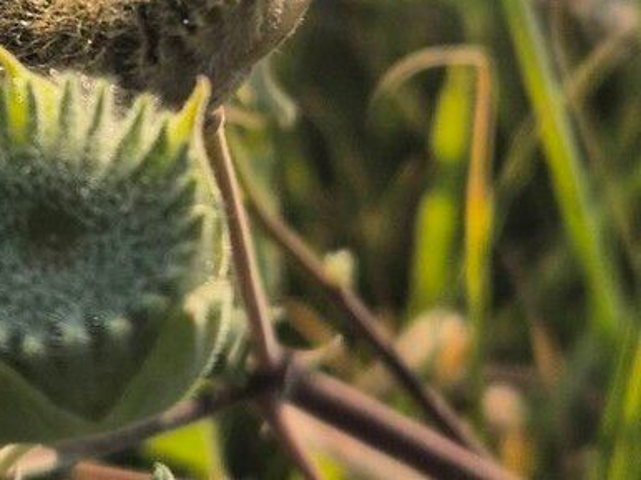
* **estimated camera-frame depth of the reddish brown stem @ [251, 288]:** 14.6 cm
